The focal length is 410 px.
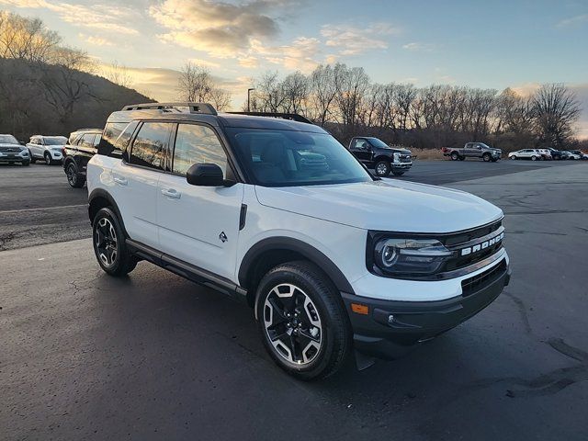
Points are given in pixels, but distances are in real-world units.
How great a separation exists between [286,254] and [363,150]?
19.9 metres

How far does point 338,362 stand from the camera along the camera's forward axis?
274 cm

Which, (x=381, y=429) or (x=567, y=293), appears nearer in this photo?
(x=381, y=429)

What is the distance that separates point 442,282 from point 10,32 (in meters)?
81.5

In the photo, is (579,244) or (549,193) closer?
(579,244)

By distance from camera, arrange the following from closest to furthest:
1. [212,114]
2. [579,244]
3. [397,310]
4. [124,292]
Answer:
[397,310] → [212,114] → [124,292] → [579,244]

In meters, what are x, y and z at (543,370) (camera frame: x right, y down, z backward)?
(1.92, 1.15, -3.16)

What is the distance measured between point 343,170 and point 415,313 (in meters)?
1.83

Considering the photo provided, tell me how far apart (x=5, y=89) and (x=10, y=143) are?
3639 centimetres

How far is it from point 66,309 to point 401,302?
3324 mm

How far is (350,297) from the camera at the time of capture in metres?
2.58

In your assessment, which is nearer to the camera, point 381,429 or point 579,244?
point 381,429

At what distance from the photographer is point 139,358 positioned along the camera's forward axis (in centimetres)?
319

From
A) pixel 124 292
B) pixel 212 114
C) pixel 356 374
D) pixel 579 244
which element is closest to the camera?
pixel 356 374

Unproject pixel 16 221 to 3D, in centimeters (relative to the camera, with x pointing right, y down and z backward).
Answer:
(-557, 3, -826)

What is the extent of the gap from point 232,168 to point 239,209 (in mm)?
382

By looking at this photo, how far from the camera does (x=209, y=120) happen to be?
3.67 m

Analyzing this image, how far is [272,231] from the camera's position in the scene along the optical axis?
2979 millimetres

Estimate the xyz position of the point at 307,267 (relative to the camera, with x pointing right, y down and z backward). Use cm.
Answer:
(9, 33, -284)

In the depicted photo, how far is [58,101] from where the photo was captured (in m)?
64.1

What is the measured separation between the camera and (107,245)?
5.06 meters

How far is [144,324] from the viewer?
12.4 feet

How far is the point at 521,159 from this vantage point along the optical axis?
2458 inches
